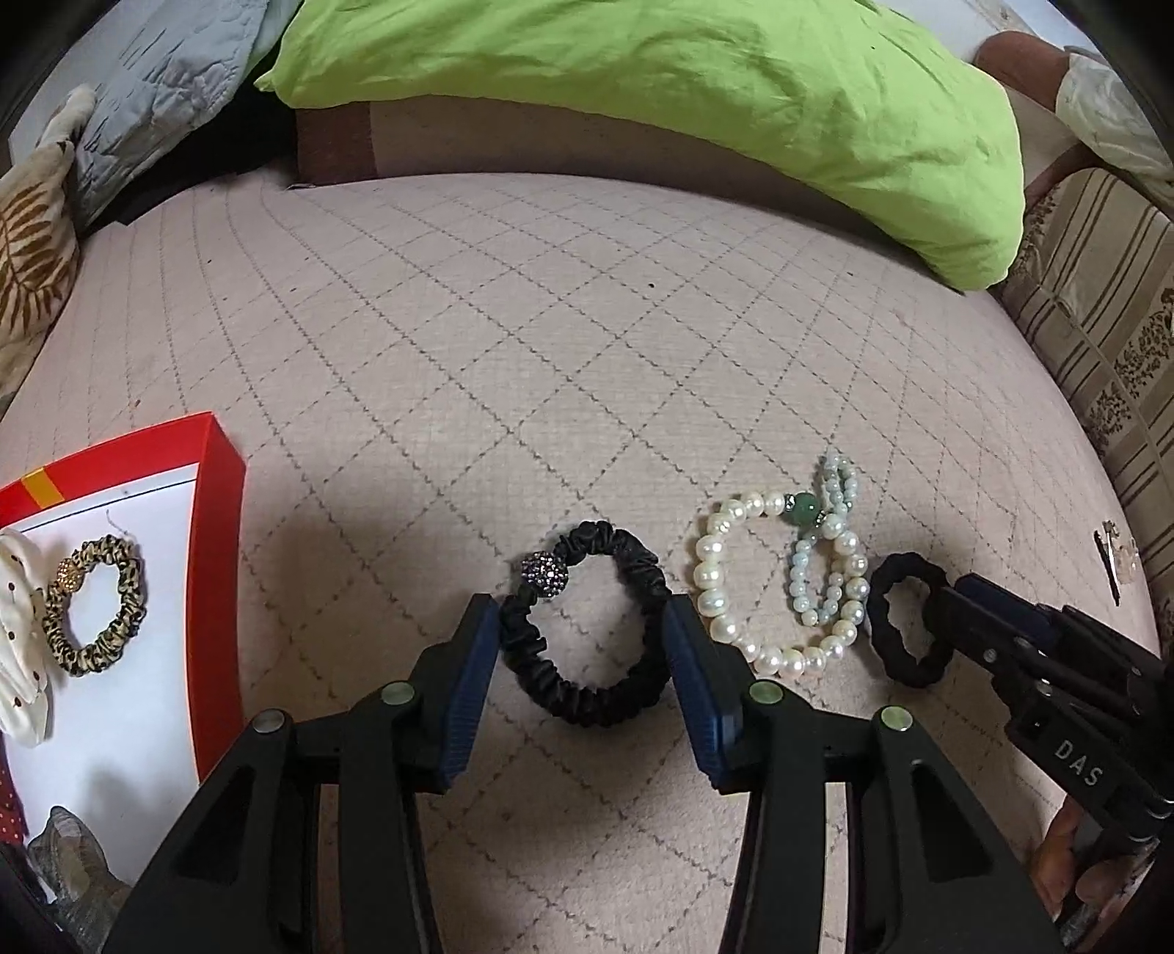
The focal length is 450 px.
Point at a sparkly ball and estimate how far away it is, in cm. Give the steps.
Location: (544, 571)
Endpoints: (526, 555), (562, 589)
Size in the image = sqrt((562 - 526)^2 + (589 - 555)^2) = 50 px
Real size: about 1.4 cm
Depth = focal length * real size / size in the image = 450 * 1.4 / 50 = 12.6 cm
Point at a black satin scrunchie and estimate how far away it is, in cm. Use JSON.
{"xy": [577, 704], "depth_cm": 11.2}
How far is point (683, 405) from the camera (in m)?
0.176
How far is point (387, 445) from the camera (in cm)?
14.9
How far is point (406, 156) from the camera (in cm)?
29.0
